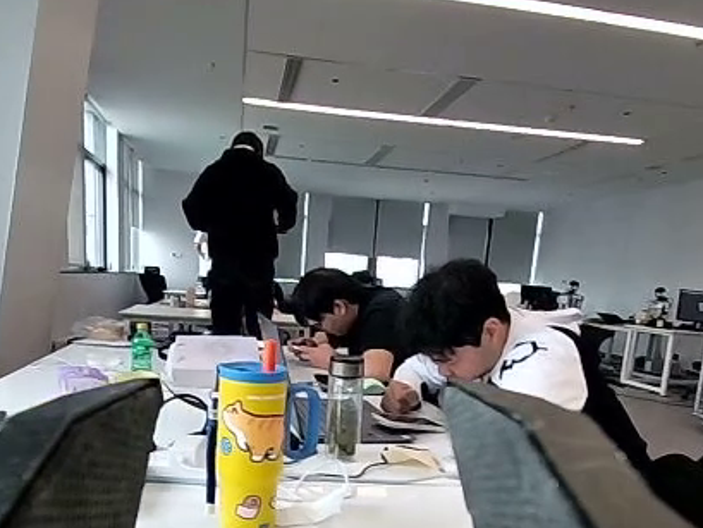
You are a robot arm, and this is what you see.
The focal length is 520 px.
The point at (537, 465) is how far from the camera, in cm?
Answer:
approx. 6.5 cm
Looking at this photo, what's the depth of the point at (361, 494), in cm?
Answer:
approx. 73.4 cm
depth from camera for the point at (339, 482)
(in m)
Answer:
approx. 0.770 m
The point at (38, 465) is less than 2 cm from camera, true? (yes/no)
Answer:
no
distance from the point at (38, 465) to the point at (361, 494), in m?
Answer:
approx. 0.749 m
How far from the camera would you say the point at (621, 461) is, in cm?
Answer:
approx. 6.4 cm
